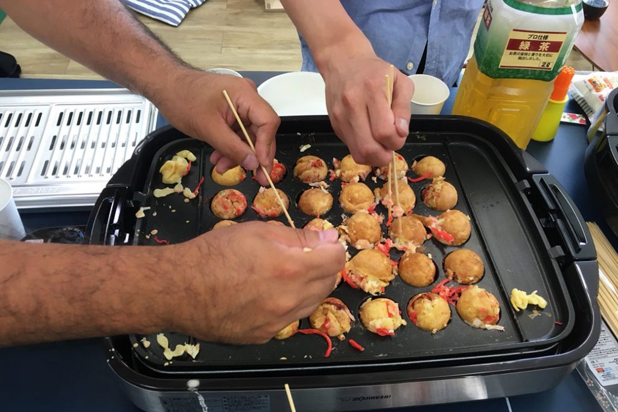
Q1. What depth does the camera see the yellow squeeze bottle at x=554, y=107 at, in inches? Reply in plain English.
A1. The yellow squeeze bottle at x=554, y=107 appears at a camera distance of 33.6 in.

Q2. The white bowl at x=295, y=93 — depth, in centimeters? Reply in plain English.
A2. The white bowl at x=295, y=93 appears at a camera distance of 90.2 cm.

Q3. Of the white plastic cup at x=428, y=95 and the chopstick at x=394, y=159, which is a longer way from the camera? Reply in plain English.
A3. Of the pair the white plastic cup at x=428, y=95 and the chopstick at x=394, y=159, the one farther out is the white plastic cup.

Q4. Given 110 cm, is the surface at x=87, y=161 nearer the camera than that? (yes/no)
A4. yes

